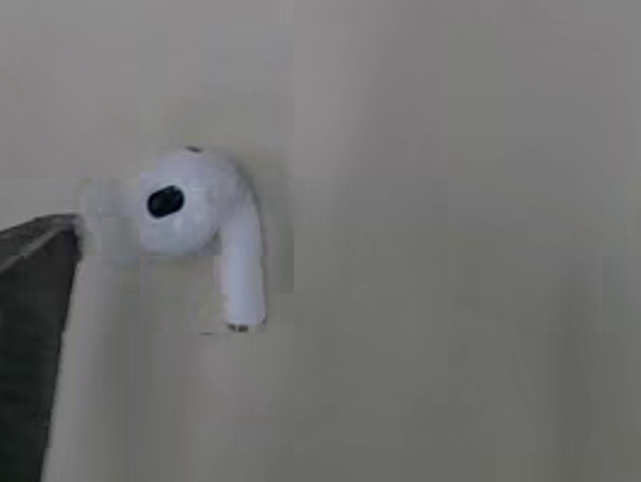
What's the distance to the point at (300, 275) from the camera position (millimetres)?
129
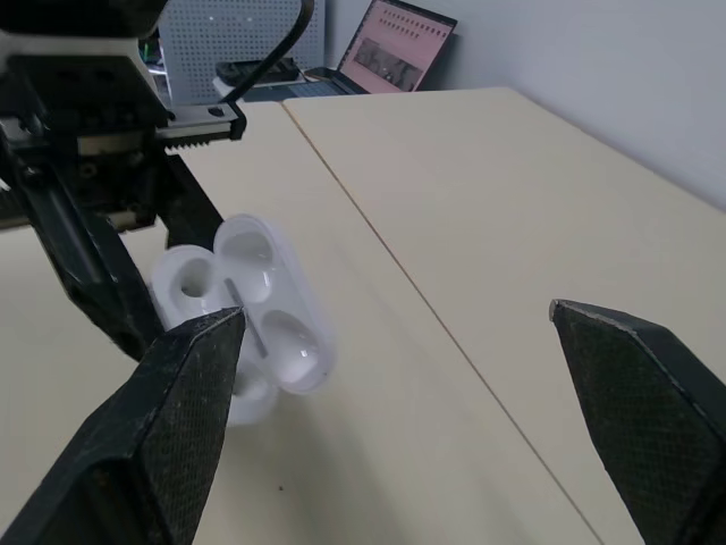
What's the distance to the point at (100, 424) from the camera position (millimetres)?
61
